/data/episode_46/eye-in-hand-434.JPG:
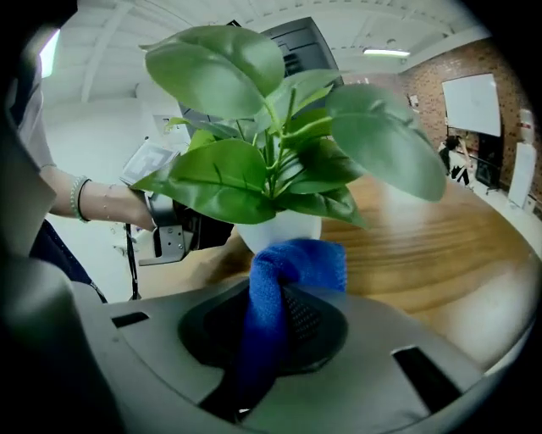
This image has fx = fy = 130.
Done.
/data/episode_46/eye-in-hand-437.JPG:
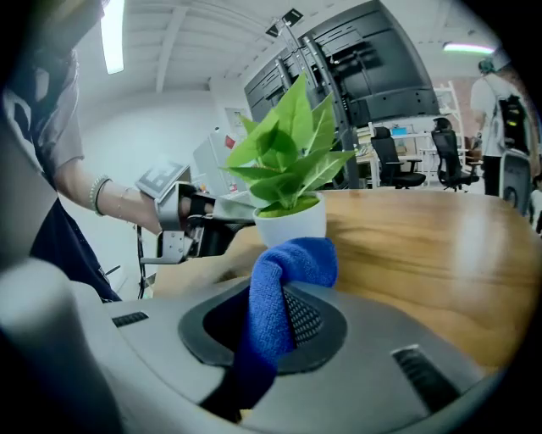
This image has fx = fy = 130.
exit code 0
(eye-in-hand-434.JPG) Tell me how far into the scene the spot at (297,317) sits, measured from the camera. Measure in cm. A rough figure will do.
7 cm.

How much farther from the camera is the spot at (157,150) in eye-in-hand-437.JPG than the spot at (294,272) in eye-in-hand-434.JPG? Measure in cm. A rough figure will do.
116 cm.

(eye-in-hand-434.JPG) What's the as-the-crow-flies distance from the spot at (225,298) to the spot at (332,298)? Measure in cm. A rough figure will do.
7 cm.

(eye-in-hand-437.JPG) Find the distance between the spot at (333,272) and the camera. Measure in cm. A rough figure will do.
11 cm.

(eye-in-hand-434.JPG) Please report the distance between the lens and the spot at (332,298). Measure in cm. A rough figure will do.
7 cm.

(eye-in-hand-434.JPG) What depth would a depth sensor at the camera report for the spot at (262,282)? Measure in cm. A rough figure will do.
9 cm.

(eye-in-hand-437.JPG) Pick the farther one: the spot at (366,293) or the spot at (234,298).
The spot at (366,293).

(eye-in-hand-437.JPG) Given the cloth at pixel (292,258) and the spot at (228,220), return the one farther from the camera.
The spot at (228,220).

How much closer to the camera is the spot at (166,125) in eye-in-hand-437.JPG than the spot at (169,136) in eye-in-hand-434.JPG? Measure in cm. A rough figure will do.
26 cm.

